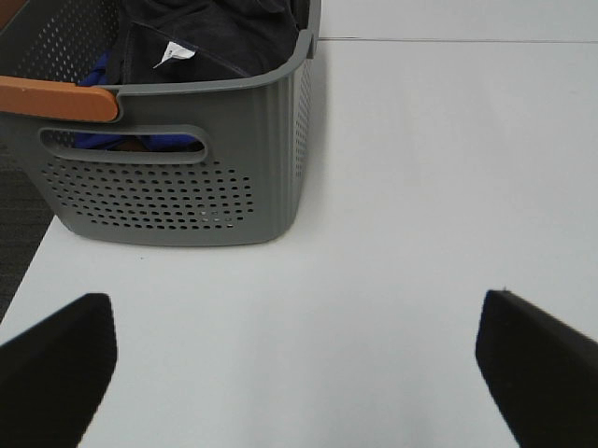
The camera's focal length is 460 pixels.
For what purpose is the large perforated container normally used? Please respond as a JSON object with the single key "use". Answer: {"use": "holding and carrying laundry or other household items"}
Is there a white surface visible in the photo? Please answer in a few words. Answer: Yes, there is.
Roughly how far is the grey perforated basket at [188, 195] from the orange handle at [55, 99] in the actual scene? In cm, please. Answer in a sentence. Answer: Taking depth into account, the grey perforated basket at [188, 195] and the orange handle at [55, 99] are 12.2 cm apart.
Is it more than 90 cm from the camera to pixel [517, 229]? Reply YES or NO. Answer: NO.
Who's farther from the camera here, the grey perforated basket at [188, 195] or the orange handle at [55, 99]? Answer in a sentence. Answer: Of the pair the grey perforated basket at [188, 195] and the orange handle at [55, 99], the one farther out is the grey perforated basket.
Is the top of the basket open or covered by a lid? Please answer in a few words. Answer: Open, without a lid
